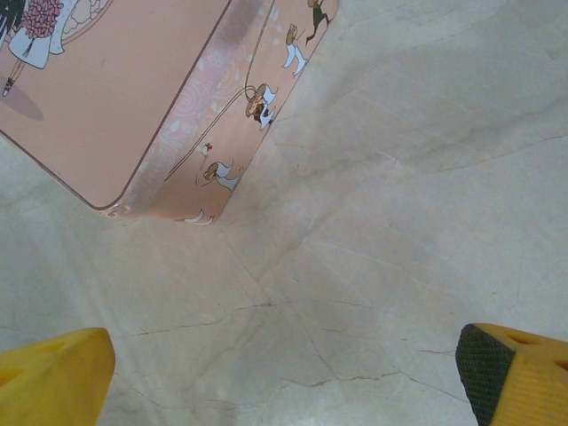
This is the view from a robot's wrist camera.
Q: Q: distance between the surface at (510, 345) and the pink tin located at (115, 98)?
A: 6.9 in
Q: depth check: the surface at (510, 345) vs the surface at (406, 74), which is farther
A: the surface at (406, 74)
Q: Please report the distance between the lens and the surface at (128, 273).
A: 10.1 in
Q: Straight-line distance, the surface at (175, 310) to the surface at (492, 274)?
A: 7.7 in
